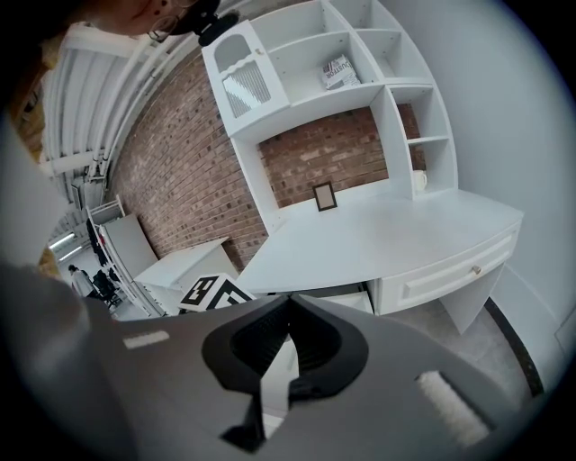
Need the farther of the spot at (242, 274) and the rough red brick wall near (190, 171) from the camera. The rough red brick wall near (190, 171)
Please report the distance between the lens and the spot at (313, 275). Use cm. 30.8 cm
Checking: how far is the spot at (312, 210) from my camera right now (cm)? 79.4 cm
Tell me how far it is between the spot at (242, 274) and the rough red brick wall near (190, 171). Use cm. 106.6 cm
